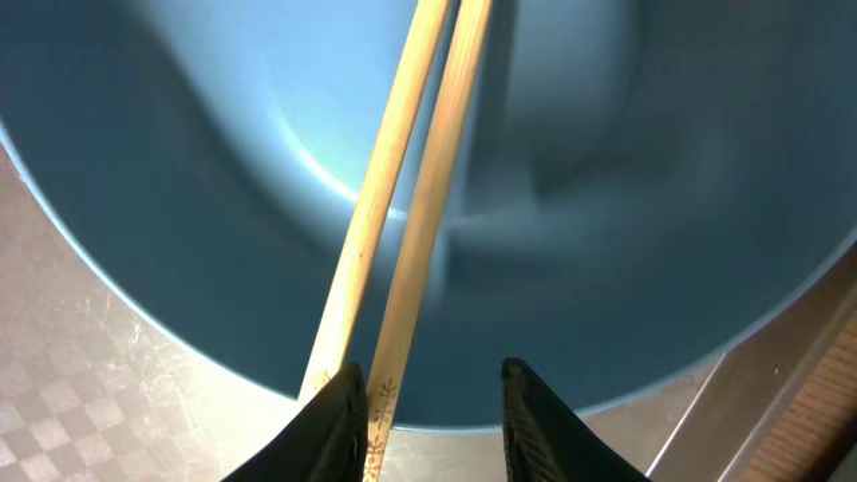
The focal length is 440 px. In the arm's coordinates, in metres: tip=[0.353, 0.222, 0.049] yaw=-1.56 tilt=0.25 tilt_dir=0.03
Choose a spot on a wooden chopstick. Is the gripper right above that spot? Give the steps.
Wooden chopstick: at (469, 35)
Where the gripper would land: (425, 337)
Error right in the image ≈ 0.010 m
Error up in the image ≈ 0.079 m
Image right, in the arm's axes = (cos(yaw), sin(yaw)) = (cos(-1.56), sin(-1.56)) = (0.011, -1.000)
Image up, in the arm's axes = (-sin(yaw), cos(yaw)) = (1.000, 0.011)
Move = error right × image right + error up × image up = 0.010 × (0.011, -1.000) + 0.079 × (1.000, 0.011) = (0.079, -0.009) m
Goal = tip + move = (0.353, 0.222) + (0.079, -0.009) = (0.432, 0.213) m
Length of the move = √(0.079² + (-0.009)²) = 0.080 m
Lined up (within 0.02 m)? 0.080 ≥ 0.02, so no
